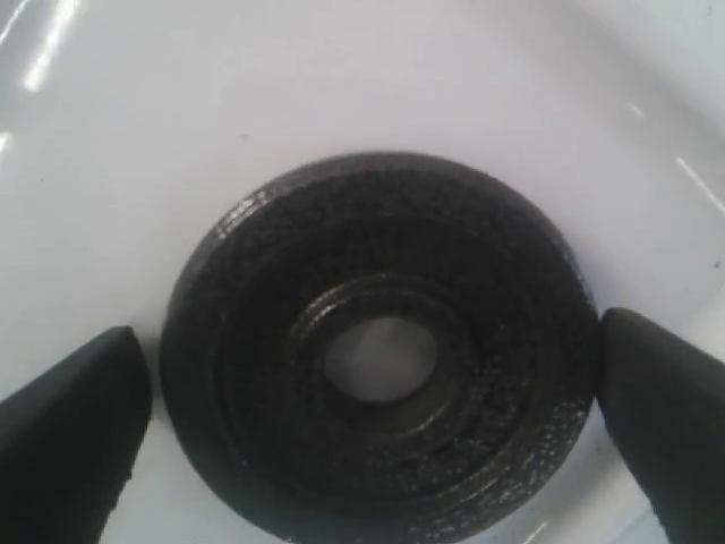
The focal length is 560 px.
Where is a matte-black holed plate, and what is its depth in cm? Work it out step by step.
Position in the image: (261, 340)
Endpoints: (160, 349), (595, 349)
Apparent size = 595 − 160 = 435 px
Physical size ≈ 8.1 cm
Distance from the camera = focal length × physical size ÷ apparent size = 560 × 8.1 ÷ 435 = 10.4 cm
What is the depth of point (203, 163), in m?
0.111
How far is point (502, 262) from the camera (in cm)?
10.2
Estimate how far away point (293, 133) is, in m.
0.110
